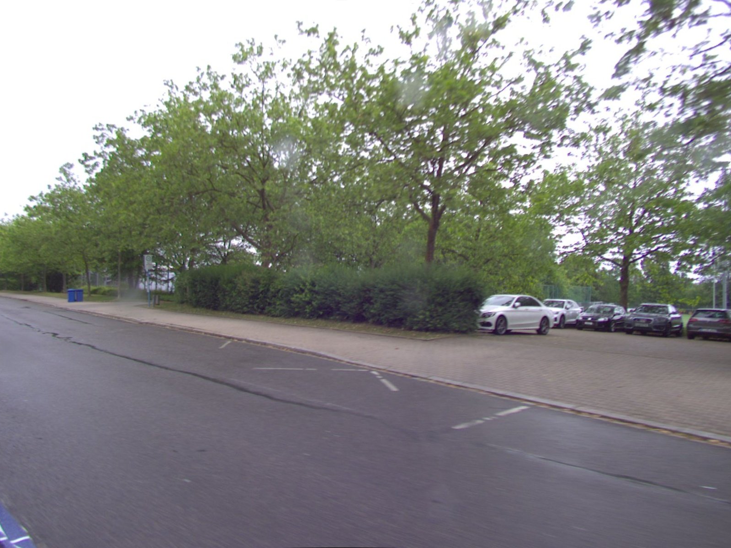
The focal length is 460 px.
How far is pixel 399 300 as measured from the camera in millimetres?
14605

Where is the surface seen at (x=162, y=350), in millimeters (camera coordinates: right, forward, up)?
(-4974, 10978, -1839)

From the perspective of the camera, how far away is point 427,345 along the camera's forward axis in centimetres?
1195

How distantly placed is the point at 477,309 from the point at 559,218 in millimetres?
17366

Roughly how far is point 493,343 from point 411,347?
2.38 metres

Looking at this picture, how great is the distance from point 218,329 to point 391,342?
24.3 ft

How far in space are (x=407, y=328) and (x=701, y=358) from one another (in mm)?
7394

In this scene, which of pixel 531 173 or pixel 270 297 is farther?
pixel 270 297

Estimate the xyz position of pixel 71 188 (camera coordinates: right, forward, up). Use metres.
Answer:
(-29.16, 43.92, 8.26)

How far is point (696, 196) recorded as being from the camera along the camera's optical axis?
23.2m

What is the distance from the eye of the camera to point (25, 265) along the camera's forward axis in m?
55.0

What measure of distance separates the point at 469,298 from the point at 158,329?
40.6 feet

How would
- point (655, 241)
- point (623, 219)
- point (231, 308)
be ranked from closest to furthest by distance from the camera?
point (231, 308), point (655, 241), point (623, 219)

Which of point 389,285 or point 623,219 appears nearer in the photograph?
point 389,285

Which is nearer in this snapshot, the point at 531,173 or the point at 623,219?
the point at 531,173

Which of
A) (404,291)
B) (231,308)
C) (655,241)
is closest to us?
(404,291)

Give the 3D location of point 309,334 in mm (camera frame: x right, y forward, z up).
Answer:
(-1830, 14739, -1927)

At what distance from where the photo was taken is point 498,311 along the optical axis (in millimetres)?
15980

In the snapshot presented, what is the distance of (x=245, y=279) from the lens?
69.3 ft

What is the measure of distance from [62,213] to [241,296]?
29.4 meters

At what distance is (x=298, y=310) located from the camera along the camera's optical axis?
18972 millimetres

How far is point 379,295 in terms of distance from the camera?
15.2 m

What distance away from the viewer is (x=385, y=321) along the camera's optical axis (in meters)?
15.3
